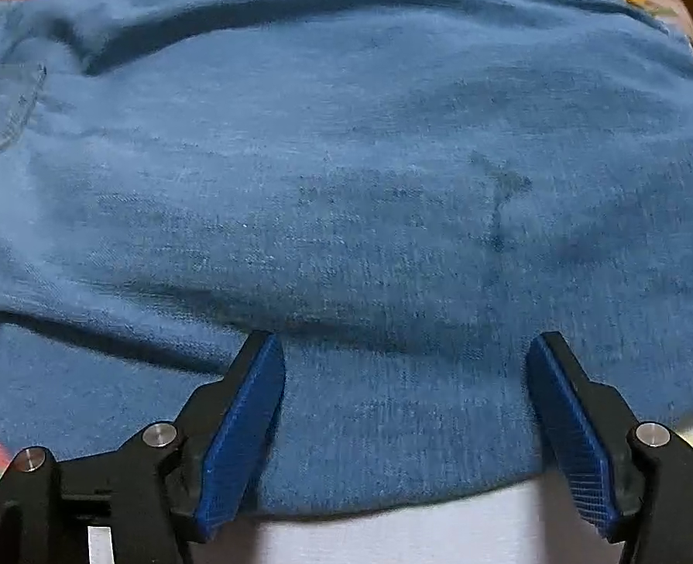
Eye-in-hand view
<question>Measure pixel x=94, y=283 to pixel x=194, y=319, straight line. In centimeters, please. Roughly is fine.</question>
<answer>4cm</answer>
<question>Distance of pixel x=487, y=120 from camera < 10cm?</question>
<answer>no</answer>
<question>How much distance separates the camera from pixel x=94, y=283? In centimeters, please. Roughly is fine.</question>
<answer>13cm</answer>
